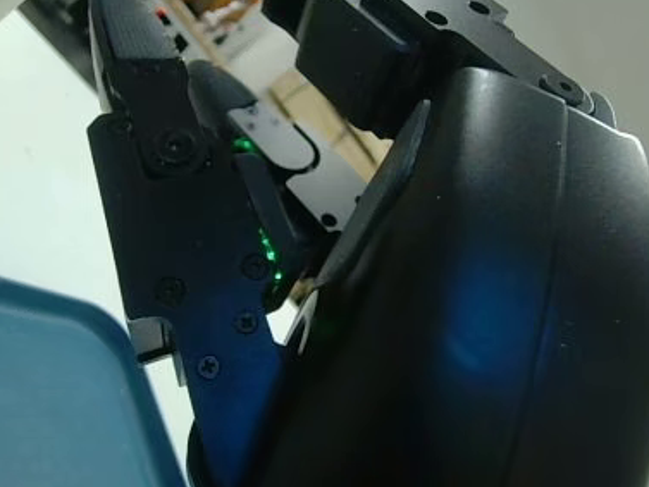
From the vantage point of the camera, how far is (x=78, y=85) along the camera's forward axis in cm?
58.7

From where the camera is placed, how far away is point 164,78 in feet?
0.281

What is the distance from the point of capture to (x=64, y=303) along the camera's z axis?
0.934 feet

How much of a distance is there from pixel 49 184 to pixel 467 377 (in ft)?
1.301

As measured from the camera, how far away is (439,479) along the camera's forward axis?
0.059 m

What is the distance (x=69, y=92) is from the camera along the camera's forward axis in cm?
54.8

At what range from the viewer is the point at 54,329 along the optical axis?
0.276 meters

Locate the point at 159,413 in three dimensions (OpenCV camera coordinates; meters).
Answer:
(-0.094, 0.096, 0.300)

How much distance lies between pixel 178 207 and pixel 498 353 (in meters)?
0.049

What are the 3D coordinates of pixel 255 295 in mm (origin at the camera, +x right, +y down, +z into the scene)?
(-10, 8, 77)

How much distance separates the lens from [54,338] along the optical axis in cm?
27.3

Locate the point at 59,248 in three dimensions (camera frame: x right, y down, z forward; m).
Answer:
(-0.178, 0.004, 0.339)

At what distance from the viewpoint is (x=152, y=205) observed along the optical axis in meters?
0.078

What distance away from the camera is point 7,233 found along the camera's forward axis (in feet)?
0.989

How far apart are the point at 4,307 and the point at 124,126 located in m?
0.218
